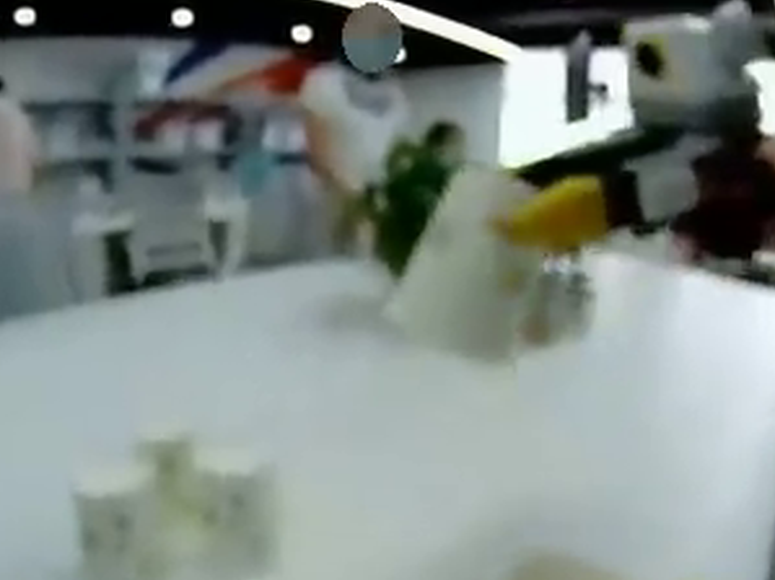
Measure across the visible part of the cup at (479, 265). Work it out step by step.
Real size ≈ 8.7 cm
Endpoints: (440, 349), (520, 180)
Size in the image = √((520 - 440)² + (349 - 180)²) = 187 px
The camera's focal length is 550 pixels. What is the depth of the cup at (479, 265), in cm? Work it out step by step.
Depth = focal length · real size / size in the image = 550 · 8.7 / 187 = 25.6 cm
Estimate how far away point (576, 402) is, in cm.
64.5
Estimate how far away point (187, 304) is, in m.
1.066
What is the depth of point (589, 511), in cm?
43.2
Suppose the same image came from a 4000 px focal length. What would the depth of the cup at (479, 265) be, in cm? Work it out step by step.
Depth = focal length · real size / size in the image = 4000 · 8.7 / 187 = 186.1 cm
